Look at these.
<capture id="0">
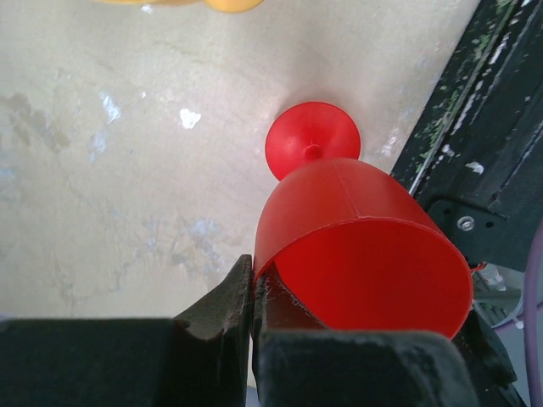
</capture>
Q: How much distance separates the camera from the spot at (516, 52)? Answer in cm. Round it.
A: 23 cm
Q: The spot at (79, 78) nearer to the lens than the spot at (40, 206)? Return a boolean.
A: True
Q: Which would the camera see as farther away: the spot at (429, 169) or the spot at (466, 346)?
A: The spot at (429, 169)
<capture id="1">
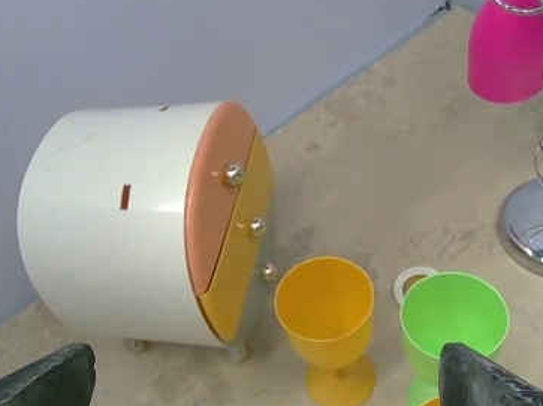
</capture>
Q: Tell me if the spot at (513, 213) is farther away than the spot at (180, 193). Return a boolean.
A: True
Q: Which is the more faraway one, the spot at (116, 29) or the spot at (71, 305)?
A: The spot at (116, 29)
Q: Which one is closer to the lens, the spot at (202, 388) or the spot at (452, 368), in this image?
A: The spot at (452, 368)
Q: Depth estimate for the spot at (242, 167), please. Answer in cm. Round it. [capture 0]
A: 30 cm
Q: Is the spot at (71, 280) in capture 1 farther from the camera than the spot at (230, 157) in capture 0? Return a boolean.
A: True
